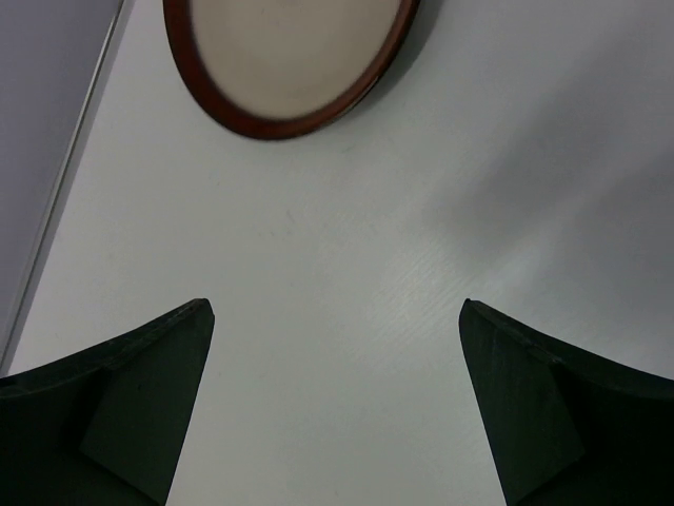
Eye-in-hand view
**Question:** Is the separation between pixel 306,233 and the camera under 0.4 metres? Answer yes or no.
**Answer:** Yes

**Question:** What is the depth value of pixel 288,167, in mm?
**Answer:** ~298 millimetres

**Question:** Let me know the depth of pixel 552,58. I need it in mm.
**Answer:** ~205 millimetres

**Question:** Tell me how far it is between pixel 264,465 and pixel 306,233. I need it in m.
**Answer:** ~0.216 metres

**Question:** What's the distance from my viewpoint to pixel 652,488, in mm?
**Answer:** ~61 millimetres

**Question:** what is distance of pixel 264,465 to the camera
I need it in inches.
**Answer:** ~14.3 inches

